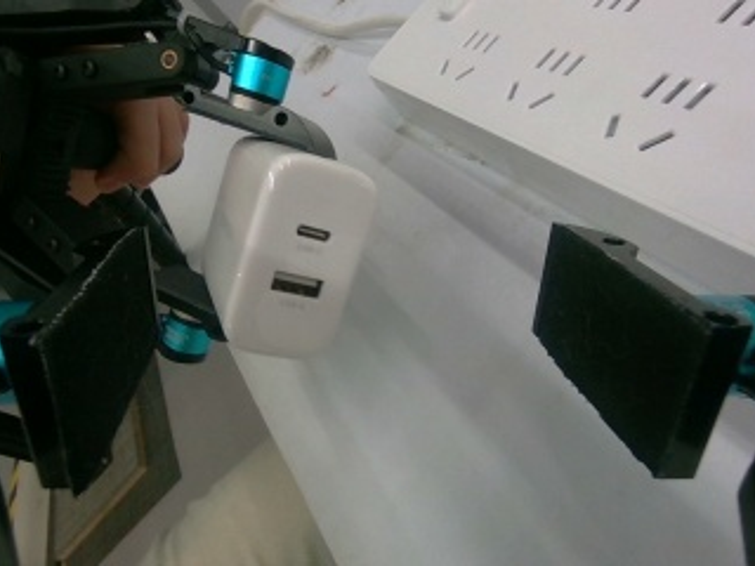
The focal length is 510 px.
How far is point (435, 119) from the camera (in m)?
0.21
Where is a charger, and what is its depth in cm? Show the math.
Pixel: (291, 253)
Opposite edges: (252, 350), (311, 153)
Apparent span = sqrt((311 - 252)**2 + (350 - 153)**2) = 206 px
Physical span ~ 4.7 cm
Depth = focal length * physical span / apparent span = 510 * 4.7 / 206 = 11.6 cm
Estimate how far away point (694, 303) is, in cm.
7.2
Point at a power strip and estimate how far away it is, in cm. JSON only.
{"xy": [633, 107], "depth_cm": 13.8}
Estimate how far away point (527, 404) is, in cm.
14.9
